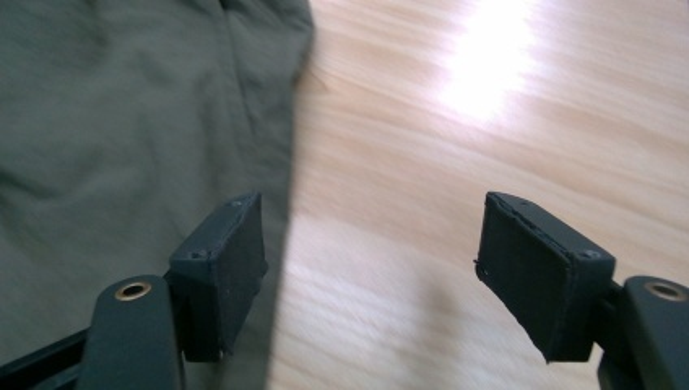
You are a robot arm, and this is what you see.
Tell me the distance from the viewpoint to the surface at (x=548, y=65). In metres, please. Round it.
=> 0.18
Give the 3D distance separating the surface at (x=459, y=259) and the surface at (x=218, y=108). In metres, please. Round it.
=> 0.13
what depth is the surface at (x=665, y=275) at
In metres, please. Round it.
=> 0.13
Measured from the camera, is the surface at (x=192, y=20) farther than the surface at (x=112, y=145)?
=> yes
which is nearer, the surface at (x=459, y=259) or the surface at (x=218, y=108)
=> surface at (x=459, y=259)
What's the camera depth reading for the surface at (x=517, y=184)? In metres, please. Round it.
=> 0.15
